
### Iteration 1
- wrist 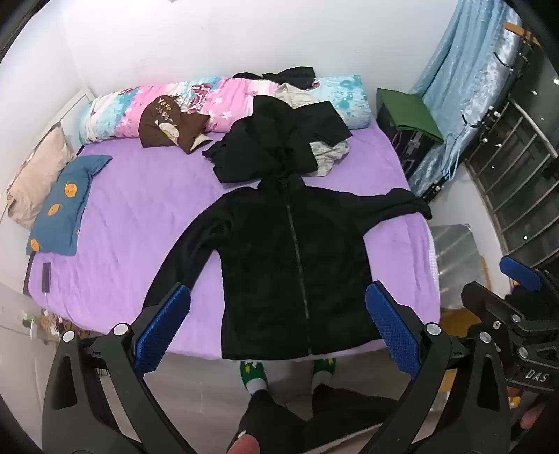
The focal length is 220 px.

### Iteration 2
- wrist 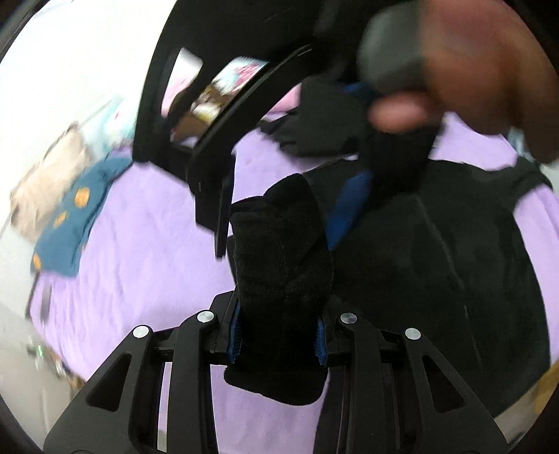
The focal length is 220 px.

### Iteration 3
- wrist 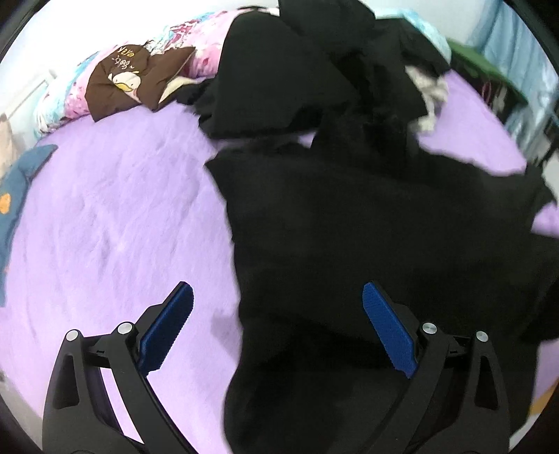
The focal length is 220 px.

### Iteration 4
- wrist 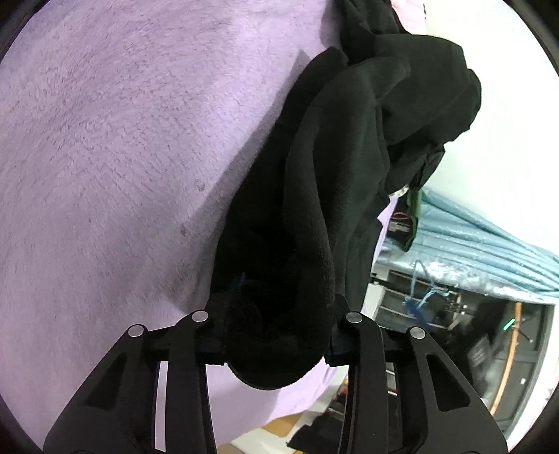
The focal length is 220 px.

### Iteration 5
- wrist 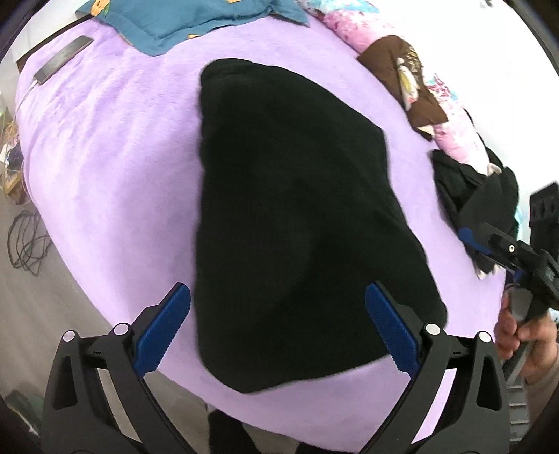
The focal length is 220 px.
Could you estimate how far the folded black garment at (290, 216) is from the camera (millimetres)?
Estimated at 191 millimeters.
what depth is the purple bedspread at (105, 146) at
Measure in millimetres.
The depth is 189 millimeters.
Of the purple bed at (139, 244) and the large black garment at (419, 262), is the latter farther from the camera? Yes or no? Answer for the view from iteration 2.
no
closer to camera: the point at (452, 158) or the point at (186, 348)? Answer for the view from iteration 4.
It looks like the point at (186, 348) is nearer.
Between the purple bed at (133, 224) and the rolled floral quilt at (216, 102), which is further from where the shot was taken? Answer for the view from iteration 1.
It would be the rolled floral quilt.
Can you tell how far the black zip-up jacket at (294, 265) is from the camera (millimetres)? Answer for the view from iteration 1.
733 millimeters.
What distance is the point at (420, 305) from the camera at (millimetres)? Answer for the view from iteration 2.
Close to 264 millimeters.
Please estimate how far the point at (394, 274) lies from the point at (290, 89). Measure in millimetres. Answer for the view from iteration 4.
That's roughly 1361 millimeters.
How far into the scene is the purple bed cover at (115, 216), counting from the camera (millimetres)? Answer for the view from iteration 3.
The purple bed cover at (115, 216) sits about 287 millimeters away.
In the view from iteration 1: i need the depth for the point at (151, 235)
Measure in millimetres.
Close to 762 millimeters.
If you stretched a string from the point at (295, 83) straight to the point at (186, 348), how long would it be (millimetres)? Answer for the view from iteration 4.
Straight line: 198 millimeters.
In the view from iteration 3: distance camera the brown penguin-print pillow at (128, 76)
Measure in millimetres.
417 millimeters from the camera.
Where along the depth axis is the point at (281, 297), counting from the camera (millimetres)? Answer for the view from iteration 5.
That's 176 millimeters.
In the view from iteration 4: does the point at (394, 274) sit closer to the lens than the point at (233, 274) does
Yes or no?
no
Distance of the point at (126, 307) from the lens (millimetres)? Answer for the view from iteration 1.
615 millimeters from the camera.
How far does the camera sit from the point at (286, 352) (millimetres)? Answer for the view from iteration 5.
Depth: 165 millimeters.
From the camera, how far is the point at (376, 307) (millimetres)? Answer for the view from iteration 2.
It's roughly 283 millimeters from the lens.
